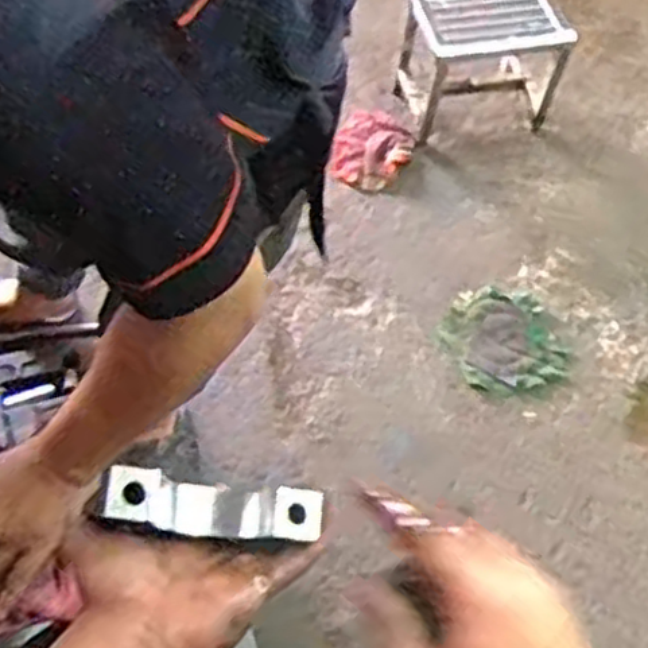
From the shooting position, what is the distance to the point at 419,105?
2017 mm

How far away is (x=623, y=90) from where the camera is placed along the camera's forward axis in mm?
2165

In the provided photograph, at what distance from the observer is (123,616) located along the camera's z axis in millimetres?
465

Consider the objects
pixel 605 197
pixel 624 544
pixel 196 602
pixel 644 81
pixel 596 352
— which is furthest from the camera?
pixel 644 81

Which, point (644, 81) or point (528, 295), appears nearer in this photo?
point (528, 295)

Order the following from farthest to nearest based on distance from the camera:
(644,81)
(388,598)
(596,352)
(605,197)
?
(644,81) > (605,197) > (596,352) > (388,598)

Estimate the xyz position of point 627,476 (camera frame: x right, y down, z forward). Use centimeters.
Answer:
(52.3, 26.1, 165.9)

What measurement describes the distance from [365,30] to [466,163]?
1.376ft

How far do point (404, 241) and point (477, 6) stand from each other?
502mm

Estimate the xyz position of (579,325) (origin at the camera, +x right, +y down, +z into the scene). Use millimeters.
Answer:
(489, 2, 1824)

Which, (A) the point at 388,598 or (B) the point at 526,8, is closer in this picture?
(A) the point at 388,598

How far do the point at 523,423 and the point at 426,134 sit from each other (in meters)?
0.690

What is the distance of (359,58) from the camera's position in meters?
2.133

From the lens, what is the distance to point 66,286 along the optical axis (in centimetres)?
164.8

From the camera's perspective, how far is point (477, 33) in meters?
1.890

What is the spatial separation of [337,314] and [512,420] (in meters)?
0.374

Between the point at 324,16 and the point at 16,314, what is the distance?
1.006 m

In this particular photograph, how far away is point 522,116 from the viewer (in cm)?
204.4

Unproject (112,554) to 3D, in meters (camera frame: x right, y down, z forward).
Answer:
(-0.108, 0.117, 0.490)

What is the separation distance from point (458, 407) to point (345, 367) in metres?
0.214

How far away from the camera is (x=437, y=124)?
2038mm

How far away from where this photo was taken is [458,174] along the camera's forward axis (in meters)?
2.139

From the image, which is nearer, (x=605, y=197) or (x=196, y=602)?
(x=196, y=602)
